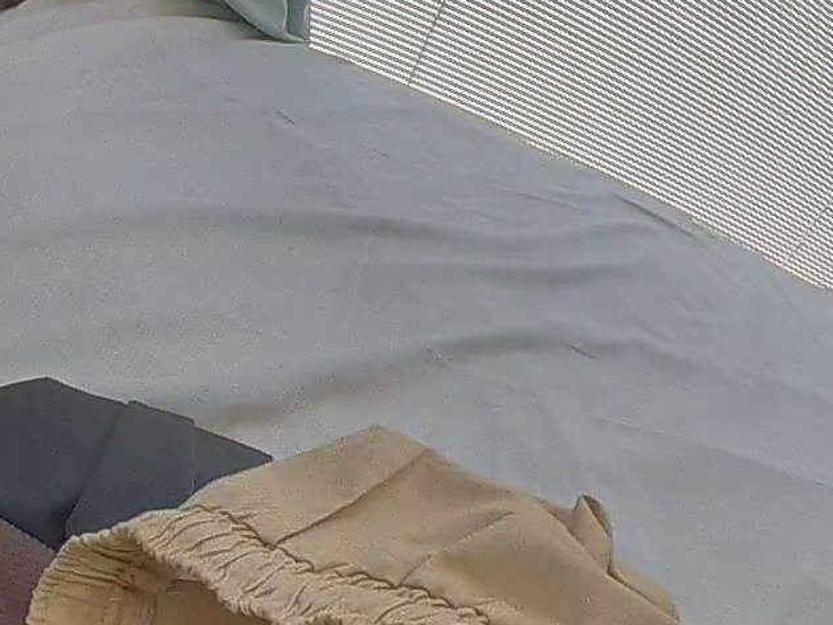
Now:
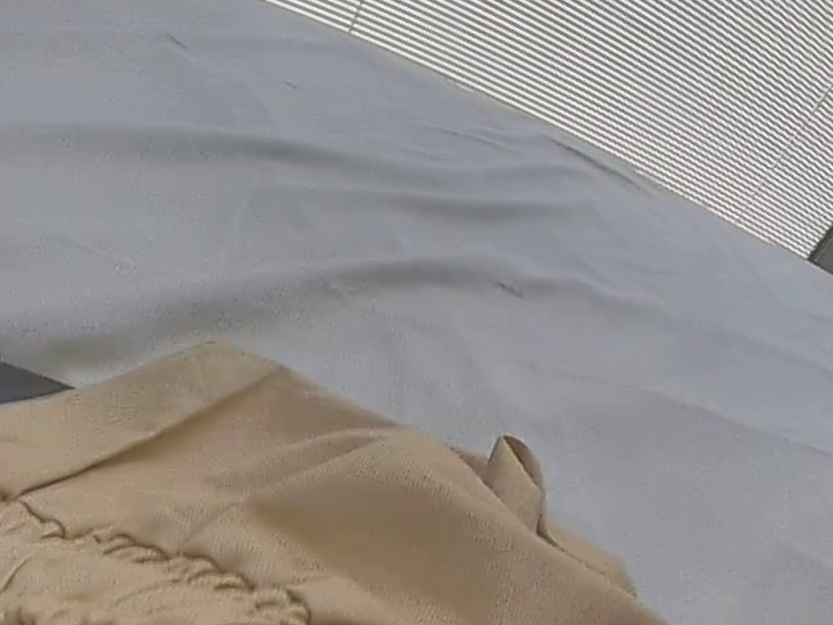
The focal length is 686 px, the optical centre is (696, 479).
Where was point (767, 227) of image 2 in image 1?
[825, 261]
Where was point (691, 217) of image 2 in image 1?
[746, 267]
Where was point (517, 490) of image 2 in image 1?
[593, 538]
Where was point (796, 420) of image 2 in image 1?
[832, 466]
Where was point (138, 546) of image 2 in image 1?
[372, 579]
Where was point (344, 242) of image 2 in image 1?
[443, 313]
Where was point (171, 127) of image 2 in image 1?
[290, 206]
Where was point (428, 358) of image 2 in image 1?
[515, 417]
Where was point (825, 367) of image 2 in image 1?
out of view
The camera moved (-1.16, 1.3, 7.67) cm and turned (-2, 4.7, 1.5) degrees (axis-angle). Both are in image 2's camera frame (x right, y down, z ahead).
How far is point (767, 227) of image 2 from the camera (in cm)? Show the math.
In image 1: (825, 261)
Lens distortion: too large to triangulate
Estimated depth ≈ 139.8 cm
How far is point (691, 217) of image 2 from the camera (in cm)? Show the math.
In image 1: (746, 267)
Lens distortion: too large to triangulate
Estimated depth ≈ 101.1 cm
